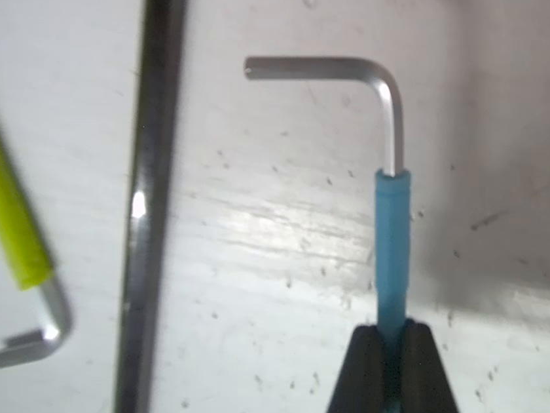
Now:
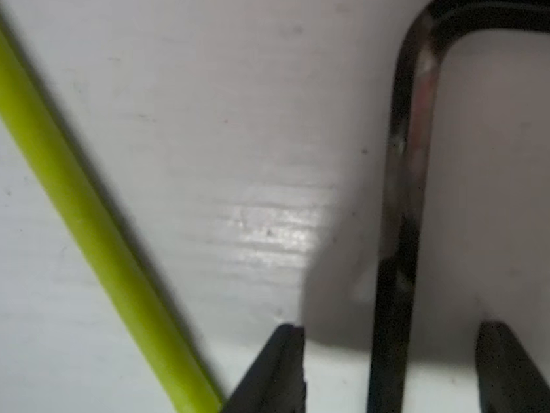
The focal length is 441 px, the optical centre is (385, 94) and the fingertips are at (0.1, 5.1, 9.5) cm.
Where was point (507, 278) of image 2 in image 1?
[241, 136]
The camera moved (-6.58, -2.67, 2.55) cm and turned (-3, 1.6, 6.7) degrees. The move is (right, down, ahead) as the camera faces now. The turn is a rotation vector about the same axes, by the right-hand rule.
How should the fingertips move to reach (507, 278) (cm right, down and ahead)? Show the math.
In image 1: (241, 136)
Lens distortion: small
With the camera's turn undone = (241, 136) rotated by (3, -1.6, -6.7) degrees = (233, 130)
Shift in x = 233 - 507 = -274 px
Pixels from centre = 233 - 385 = -152 px
Depth = (focal length × move right - pixels from centre × move ahead) / shift = (441 × (-6.58) - (-152) × 2.55) / (-274) = (-2901.78 - (-387.6)) / (-274) = -2514.18 / (-274) = 9.2 cm
Right of the camera ≈ 2.5 cm
Down from the camera ≈ 3.6 cm
Offset = (right, down, depth) - fingertips = (2.5, 3.6, 9.2) - (0.1, 5.1, 9.5) = (2.4, -1.5, -0.3) cm
Between the fingers? maybe
